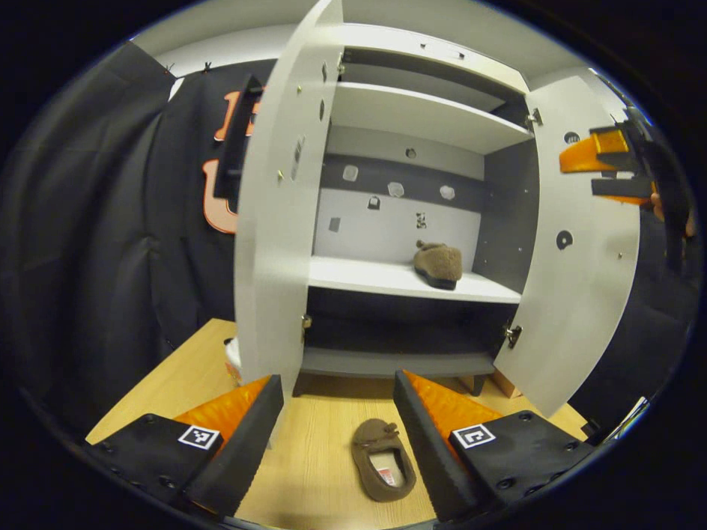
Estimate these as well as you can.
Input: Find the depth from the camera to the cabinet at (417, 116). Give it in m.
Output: 0.448
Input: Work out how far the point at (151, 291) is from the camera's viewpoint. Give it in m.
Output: 0.665
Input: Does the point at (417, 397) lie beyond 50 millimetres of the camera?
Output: yes
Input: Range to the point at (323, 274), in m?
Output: 0.422
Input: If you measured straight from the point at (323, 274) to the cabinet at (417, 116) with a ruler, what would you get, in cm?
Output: 46.5
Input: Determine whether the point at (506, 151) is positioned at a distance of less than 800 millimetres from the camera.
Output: yes
